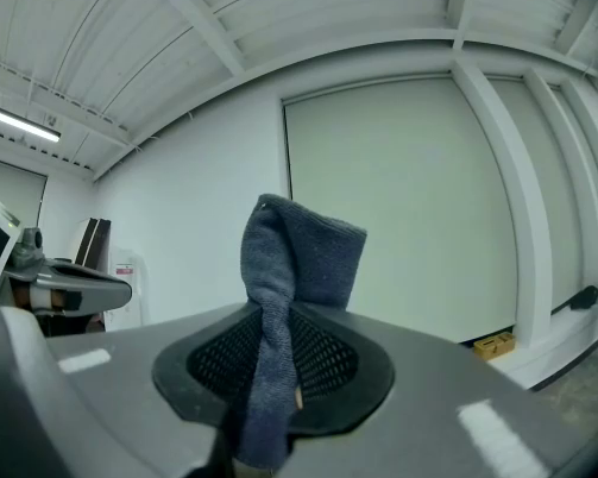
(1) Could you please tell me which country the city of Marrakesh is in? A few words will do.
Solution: It is in Morocco.
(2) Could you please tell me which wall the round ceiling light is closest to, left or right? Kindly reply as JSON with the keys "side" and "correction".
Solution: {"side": "left", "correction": "The ceiling light is a long, straight tube shape rather than round."}
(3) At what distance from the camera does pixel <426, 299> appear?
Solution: 38.4 inches
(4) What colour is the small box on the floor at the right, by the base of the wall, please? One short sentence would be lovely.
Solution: The small box is yellow.
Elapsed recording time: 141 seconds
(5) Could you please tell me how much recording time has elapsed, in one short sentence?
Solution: The elapsed recording time is 141 seconds.
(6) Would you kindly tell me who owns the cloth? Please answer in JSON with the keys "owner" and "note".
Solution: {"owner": null, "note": "I'm sorry, but the photo can't show who owns the cloth."}
